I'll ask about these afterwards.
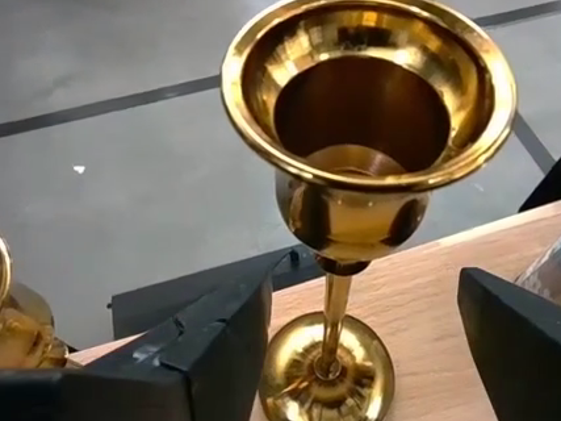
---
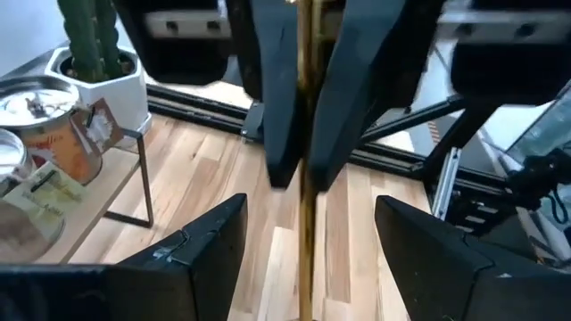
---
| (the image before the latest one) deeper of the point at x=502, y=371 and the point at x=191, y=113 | point at x=191, y=113 |
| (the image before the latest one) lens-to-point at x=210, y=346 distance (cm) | 6.7 |
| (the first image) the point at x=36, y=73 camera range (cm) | 196.5 |
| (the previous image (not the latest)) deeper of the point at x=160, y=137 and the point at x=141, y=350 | point at x=160, y=137 |
